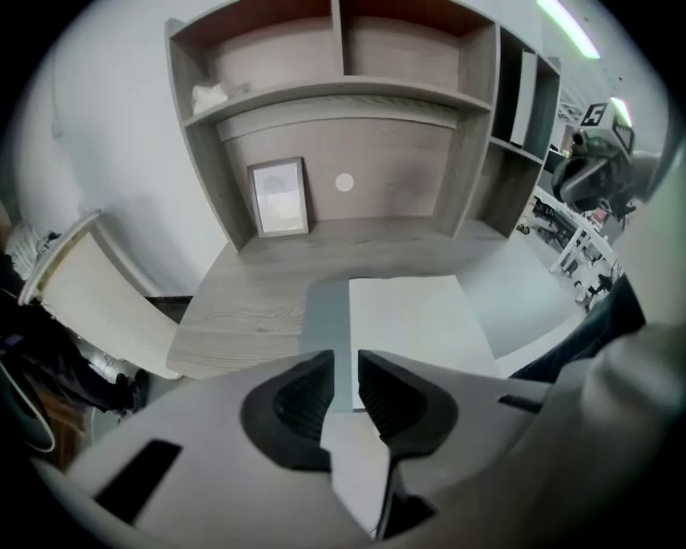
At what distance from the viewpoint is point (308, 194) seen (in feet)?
1.432

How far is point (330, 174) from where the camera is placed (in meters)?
0.399

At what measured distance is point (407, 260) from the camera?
0.360 m

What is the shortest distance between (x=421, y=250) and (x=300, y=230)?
330 mm

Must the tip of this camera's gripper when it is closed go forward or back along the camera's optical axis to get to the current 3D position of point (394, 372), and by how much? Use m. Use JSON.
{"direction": "back", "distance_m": 0.039}

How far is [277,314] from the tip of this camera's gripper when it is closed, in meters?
0.214

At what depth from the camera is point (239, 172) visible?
35.8 cm

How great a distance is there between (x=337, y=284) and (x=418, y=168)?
400mm

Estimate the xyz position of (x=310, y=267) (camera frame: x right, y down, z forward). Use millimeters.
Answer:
(-77, -14, 357)

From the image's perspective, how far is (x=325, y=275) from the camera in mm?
339

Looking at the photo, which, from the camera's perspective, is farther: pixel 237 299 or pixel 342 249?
pixel 342 249

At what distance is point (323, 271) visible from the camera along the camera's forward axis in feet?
1.137

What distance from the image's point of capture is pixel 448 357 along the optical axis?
20.4 cm

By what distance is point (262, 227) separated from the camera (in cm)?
43.2

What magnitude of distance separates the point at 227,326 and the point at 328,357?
0.274 m

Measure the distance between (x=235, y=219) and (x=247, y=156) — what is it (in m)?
0.175

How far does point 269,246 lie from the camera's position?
1.385ft

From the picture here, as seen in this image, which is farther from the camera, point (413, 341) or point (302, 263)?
point (302, 263)

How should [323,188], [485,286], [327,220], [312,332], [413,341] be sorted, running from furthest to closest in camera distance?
[327,220] > [323,188] > [485,286] > [312,332] > [413,341]

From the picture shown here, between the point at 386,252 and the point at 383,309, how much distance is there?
15.8 centimetres

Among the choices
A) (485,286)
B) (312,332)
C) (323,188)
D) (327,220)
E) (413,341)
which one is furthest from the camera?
(327,220)

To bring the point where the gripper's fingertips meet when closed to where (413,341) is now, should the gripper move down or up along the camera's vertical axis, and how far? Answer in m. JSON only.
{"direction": "down", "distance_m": 0.052}

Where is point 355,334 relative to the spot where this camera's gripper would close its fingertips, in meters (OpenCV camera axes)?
(0.009, 0.043, 0.138)

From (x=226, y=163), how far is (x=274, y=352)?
0.470 m

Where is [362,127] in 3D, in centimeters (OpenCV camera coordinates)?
(4.4, -35.8, 31.2)

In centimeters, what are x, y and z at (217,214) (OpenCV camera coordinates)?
(-31.0, -14.3, 32.0)

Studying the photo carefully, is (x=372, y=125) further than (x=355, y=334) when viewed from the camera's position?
Yes
